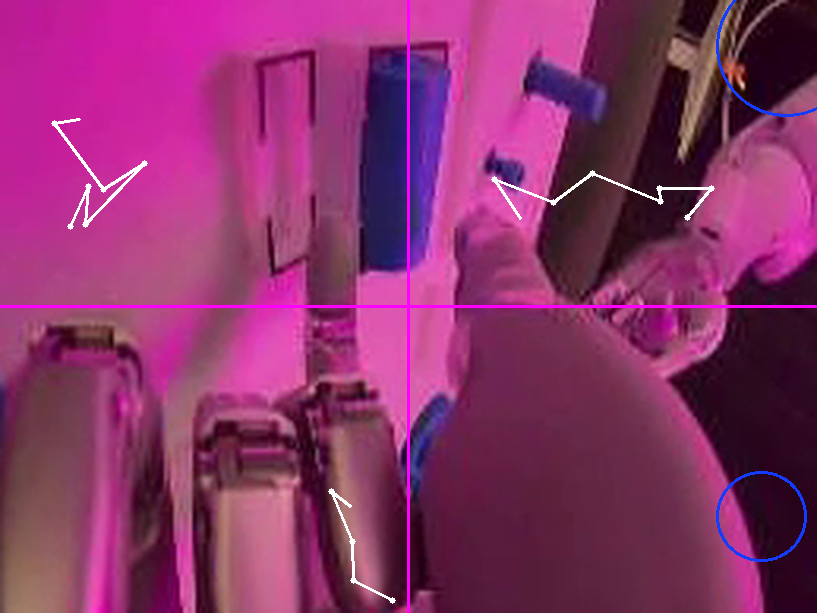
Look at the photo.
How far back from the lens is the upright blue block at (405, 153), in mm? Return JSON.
{"estimate_mm": 130}
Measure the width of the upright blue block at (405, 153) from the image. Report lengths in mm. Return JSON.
{"estimate_mm": 25}
